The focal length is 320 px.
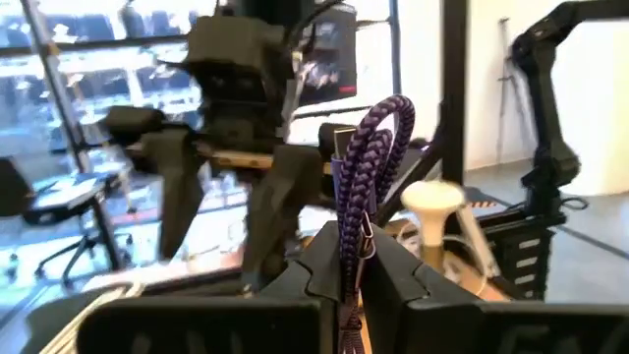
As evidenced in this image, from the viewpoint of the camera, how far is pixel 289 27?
236 mm

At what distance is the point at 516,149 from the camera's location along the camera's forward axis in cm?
353.0

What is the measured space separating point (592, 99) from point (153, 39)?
3811mm

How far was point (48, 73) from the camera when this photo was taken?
267.7 cm

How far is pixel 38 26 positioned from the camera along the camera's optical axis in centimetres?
262.0

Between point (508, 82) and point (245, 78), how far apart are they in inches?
152.36

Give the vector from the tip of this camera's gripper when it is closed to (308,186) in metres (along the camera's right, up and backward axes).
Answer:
(-0.017, 0.015, -0.113)

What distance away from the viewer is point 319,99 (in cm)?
113.2

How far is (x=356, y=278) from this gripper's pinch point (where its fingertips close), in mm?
23

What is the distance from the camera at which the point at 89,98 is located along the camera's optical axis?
2.85m

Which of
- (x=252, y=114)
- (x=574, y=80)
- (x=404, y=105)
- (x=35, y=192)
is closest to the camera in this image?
(x=404, y=105)

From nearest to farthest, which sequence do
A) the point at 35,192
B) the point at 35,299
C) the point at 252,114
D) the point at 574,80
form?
the point at 252,114, the point at 35,192, the point at 35,299, the point at 574,80

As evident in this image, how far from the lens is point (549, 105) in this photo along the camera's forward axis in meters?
0.65

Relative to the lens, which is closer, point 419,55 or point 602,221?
point 602,221

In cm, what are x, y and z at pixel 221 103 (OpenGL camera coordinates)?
(-6.8, 5.4, -22.5)

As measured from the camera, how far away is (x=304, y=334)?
0.04 m

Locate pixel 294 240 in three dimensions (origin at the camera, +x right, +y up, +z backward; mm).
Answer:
(-47, -123, -648)

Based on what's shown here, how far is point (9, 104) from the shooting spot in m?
2.69

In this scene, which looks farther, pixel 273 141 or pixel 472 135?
pixel 472 135

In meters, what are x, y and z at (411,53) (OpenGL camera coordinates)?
(0.910, 1.225, -3.071)

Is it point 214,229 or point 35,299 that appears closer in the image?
point 35,299

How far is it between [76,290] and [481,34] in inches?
160.03

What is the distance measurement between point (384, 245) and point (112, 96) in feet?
11.39

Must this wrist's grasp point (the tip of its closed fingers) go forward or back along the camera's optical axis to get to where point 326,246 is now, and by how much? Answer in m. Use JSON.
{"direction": "back", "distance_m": 0.025}

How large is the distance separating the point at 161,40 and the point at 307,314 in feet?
11.18

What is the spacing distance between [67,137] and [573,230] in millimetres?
4235

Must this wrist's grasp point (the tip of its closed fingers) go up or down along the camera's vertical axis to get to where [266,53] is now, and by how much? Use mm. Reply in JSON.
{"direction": "up", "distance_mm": 96}
